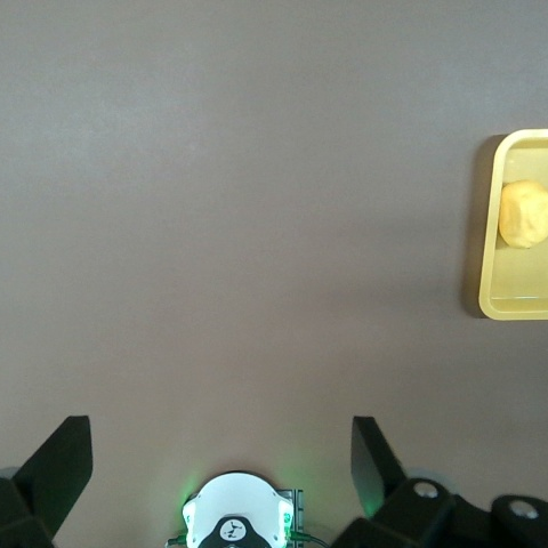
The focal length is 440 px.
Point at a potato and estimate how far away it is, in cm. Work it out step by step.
Pixel: (525, 215)
Opposite edges: (522, 248), (527, 180)
Size in the image = √((527 - 522)² + (248 - 180)²) = 68 px
True size ≈ 9.1 cm
Depth = focal length × true size / size in the image = 440 × 9.1 / 68 = 58.9 cm
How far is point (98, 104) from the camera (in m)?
0.602
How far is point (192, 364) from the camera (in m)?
0.690
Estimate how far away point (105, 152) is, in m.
0.618
